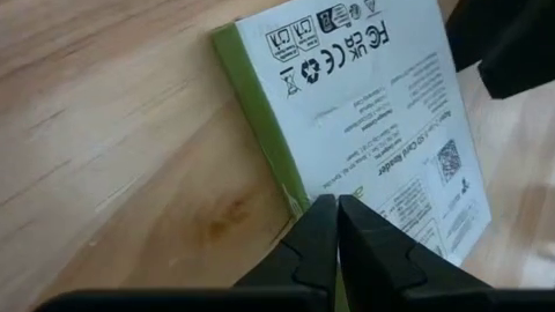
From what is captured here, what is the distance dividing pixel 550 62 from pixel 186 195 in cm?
13.7

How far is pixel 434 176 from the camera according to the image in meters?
0.127

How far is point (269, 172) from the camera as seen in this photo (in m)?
0.103

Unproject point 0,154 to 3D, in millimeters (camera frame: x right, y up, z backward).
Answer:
(-51, 0, -72)

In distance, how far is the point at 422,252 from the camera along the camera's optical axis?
0.227ft

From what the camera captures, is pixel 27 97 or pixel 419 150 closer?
pixel 27 97

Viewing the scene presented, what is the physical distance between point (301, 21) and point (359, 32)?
0.020 meters

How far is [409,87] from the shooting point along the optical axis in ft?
0.389

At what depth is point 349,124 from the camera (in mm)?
105

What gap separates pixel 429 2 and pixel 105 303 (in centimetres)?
12.9

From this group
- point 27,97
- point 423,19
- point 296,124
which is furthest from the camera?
point 423,19

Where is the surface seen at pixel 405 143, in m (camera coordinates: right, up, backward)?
(0.042, 0.004, -0.119)

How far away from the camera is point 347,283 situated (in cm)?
8.9

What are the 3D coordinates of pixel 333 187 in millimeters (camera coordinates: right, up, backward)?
(16, -9, -103)

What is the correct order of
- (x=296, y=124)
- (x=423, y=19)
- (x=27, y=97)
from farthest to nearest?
(x=423, y=19) > (x=296, y=124) > (x=27, y=97)

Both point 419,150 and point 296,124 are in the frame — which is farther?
point 419,150

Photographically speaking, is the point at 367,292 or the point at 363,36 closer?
the point at 367,292

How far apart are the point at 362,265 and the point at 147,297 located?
0.051 meters

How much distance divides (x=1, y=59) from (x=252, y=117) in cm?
5.2

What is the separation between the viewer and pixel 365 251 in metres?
0.073

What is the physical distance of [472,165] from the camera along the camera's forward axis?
0.459 ft

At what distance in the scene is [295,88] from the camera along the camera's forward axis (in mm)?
95
